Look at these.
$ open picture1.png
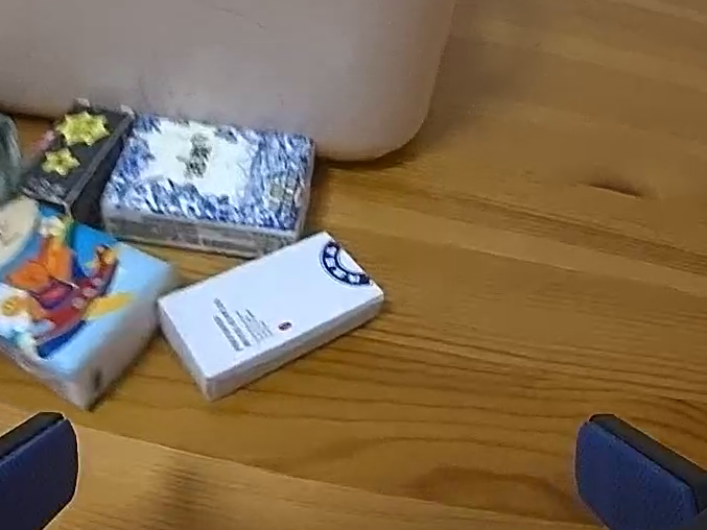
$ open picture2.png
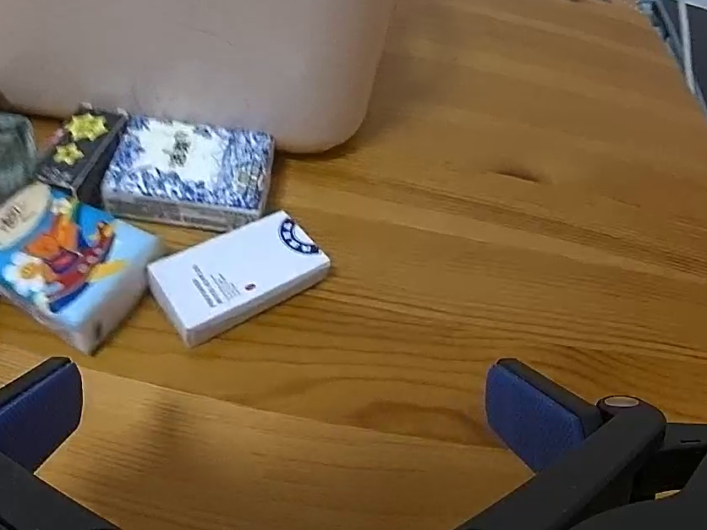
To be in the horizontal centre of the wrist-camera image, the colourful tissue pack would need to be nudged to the right.
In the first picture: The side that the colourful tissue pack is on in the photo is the left.
